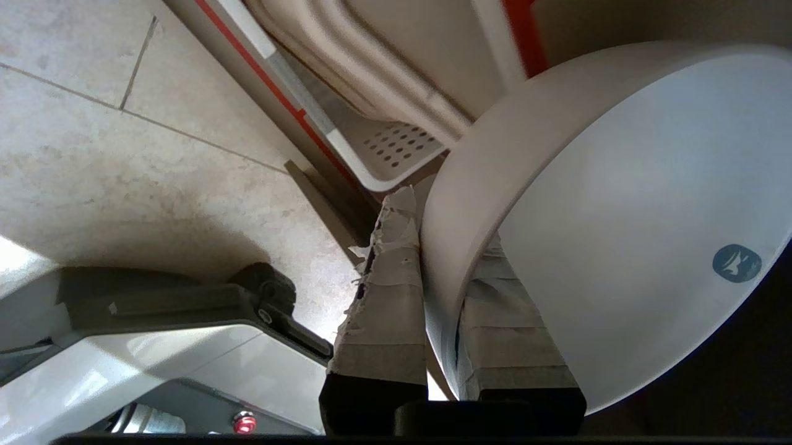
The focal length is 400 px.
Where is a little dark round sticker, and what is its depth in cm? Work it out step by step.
Pixel: (735, 261)
Edges: (728, 280), (744, 247)
Size in pixels = sqrt((744 - 728)**2 + (280 - 247)**2) = 37 px
True size ~ 1.1 cm
Depth = focal length * true size / size in pixels = 400 * 1.1 / 37 = 11.9 cm
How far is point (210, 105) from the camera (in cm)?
54.8
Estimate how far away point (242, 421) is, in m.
0.496
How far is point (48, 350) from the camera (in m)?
0.382
